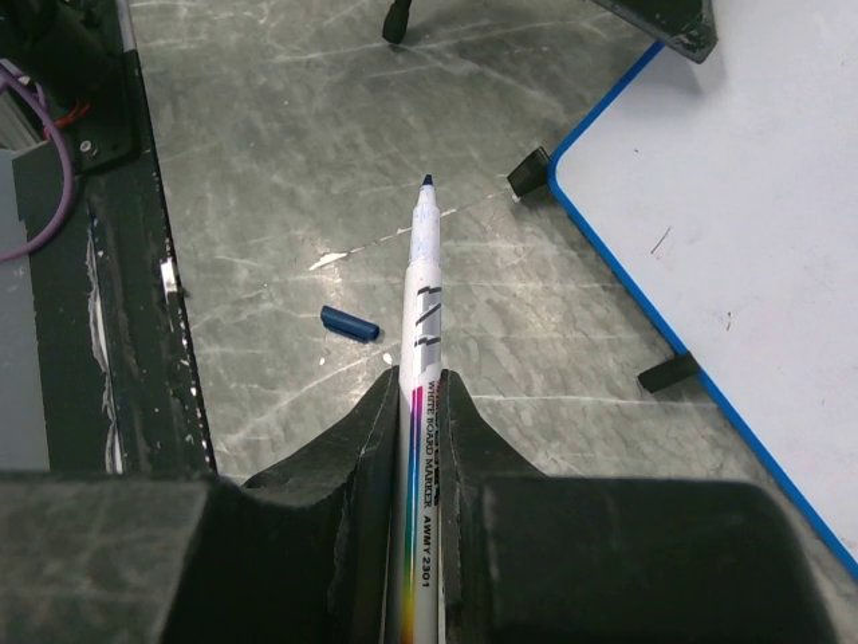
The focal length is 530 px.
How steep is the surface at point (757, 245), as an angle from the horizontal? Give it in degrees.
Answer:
39
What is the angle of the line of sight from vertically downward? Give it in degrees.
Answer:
19
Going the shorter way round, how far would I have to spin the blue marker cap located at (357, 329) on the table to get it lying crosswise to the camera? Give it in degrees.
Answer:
23
